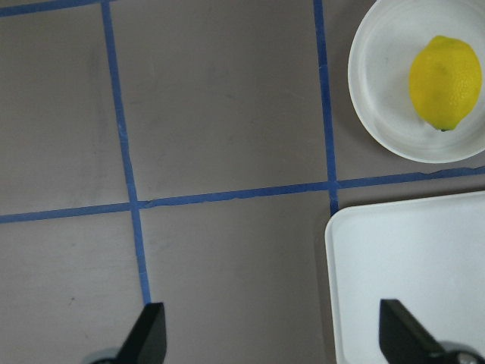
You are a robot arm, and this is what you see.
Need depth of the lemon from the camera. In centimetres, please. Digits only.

33.4

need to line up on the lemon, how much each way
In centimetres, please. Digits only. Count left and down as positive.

-17.9, -13.9

